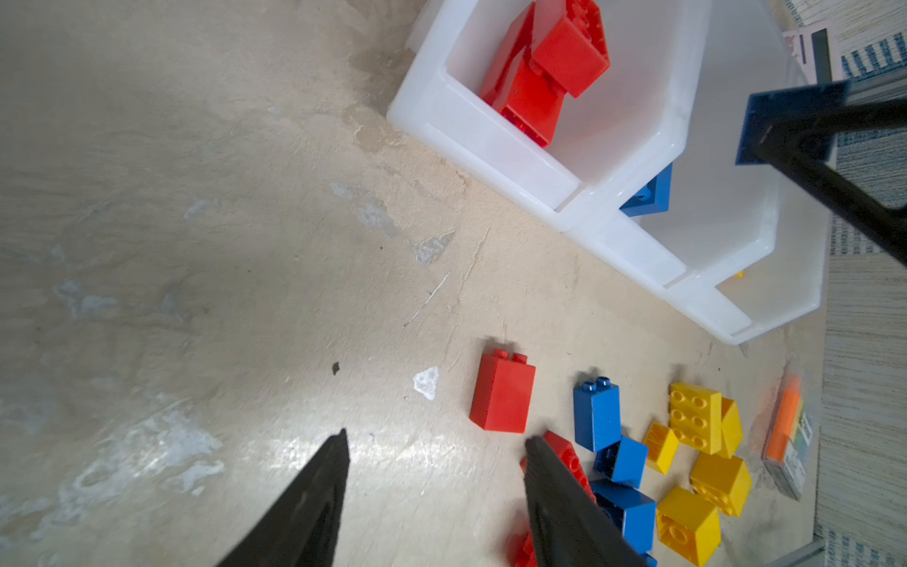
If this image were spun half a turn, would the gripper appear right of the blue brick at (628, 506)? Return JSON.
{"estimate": "yes"}
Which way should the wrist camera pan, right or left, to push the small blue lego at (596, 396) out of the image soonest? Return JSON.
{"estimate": "left"}
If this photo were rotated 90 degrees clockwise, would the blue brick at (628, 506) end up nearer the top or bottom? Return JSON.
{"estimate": "bottom"}
